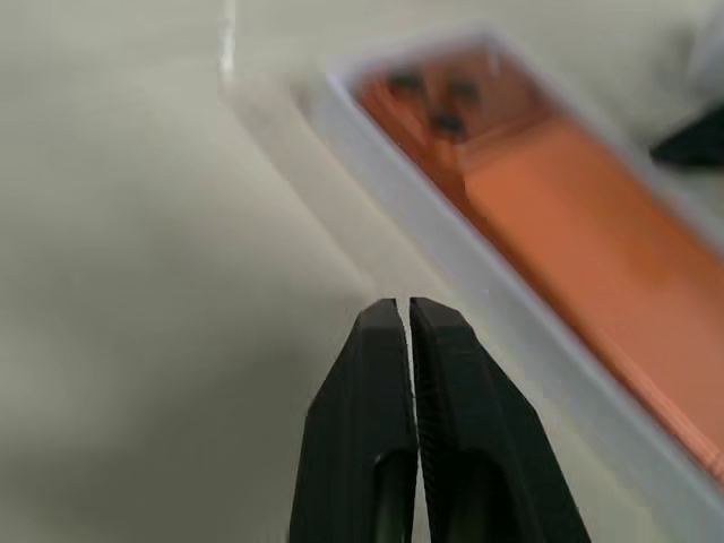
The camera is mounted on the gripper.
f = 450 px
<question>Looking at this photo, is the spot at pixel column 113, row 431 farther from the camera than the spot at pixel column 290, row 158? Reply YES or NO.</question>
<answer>NO</answer>
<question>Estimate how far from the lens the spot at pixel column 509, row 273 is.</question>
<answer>Estimated at 5.1 inches.</answer>
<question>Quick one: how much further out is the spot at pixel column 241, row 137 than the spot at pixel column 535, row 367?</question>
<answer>Roughly 0.8 inches farther from the camera.</answer>
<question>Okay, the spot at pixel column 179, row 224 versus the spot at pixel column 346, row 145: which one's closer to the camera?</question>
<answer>The closer one is the spot at pixel column 179, row 224.</answer>
